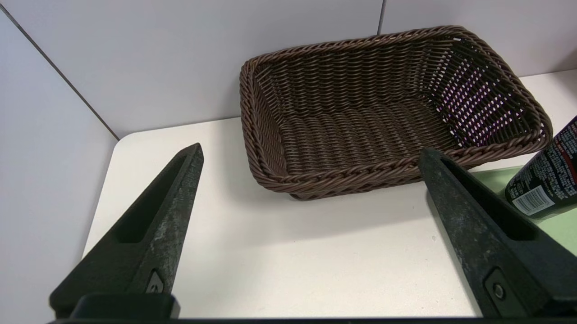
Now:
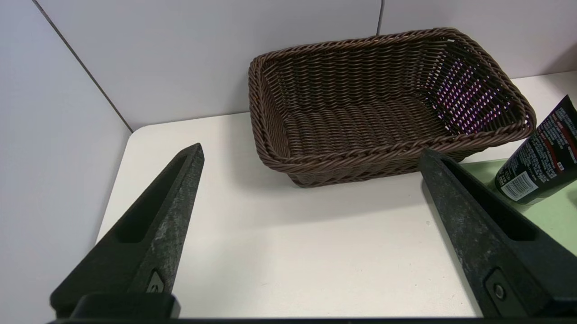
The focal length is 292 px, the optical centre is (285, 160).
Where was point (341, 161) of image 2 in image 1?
[342, 179]
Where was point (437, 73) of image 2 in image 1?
[441, 74]
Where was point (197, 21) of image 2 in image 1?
[182, 23]
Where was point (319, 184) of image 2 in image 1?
[318, 197]
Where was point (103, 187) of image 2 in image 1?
[87, 203]
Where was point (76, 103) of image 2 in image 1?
[53, 114]
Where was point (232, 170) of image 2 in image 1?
[225, 182]
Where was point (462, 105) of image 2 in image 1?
[469, 109]
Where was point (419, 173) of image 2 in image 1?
[423, 183]
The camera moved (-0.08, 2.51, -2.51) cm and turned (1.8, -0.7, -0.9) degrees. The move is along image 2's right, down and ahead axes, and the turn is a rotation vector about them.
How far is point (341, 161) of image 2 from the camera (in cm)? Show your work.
Same point in image 1: (342, 179)
Lens distortion: small
With the camera's turn undone = (342, 179) rotated by (-1.8, 0.7, 0.9) degrees = (345, 189)
Disparity in y = 189 - 161 = 28 px
Pixels from centre = 189 - 160 = 29 px
Depth = (focal length · move down - pixels from centre · move ahead) / disparity = (292 · 2.51 - 29 · (-2.51)) / 28 = (732.92 - (-72.79)) / 28 = 805.71 / 28 = 28.8 cm
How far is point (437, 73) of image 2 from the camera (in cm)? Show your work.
Same point in image 1: (441, 74)
Lens distortion: small
With the camera's turn undone = (441, 74) rotated by (-1.8, 0.7, 0.9) degrees = (446, 86)
Disparity in y = 86 - 73 = 13 px
Pixels from centre = 86 - 160 = -74 px
Depth = (focal length · move down - pixels from centre · move ahead) / disparity = (292 · 2.51 - (-74) · (-2.51)) / 13 = (732.92 - 185.74) / 13 = 547.18 / 13 = 42.1 cm
